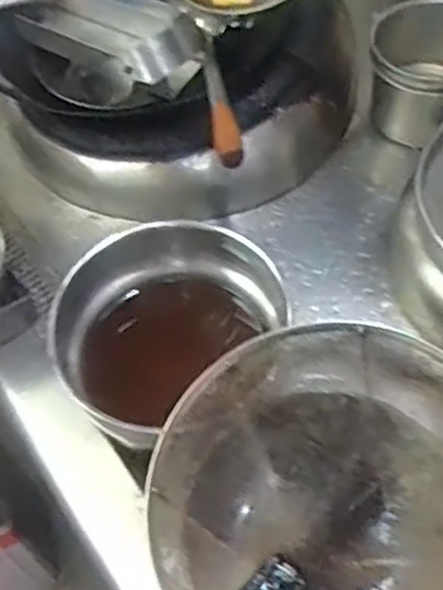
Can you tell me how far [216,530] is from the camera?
2.067 feet

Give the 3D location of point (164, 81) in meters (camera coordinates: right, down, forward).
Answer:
(-0.076, -0.282, 0.987)

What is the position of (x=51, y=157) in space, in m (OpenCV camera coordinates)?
(-0.252, -0.205, 1.112)

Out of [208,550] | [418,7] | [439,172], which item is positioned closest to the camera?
[208,550]

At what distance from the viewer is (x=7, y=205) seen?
111.8 cm

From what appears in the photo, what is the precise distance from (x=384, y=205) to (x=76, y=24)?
52.5 cm

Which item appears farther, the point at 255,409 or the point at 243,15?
the point at 243,15

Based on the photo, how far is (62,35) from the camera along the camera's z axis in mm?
1098

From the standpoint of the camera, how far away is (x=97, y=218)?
1.109m

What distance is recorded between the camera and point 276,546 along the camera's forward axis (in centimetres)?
62.1

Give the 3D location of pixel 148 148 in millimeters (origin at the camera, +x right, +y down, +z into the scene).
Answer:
(-102, -205, 1043)

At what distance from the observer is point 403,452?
2.136 feet

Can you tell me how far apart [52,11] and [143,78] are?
0.767 ft

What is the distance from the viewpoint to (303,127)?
1.063 m

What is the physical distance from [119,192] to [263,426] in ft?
1.730

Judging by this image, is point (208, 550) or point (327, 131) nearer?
point (208, 550)

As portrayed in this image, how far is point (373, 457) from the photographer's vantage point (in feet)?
2.137

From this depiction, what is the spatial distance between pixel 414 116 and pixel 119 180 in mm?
438

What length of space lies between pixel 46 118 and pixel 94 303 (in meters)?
0.357

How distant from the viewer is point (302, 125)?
1060 millimetres

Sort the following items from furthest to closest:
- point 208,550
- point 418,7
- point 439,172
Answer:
1. point 418,7
2. point 439,172
3. point 208,550

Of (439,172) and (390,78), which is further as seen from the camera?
(390,78)

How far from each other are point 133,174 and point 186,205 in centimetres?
8.6
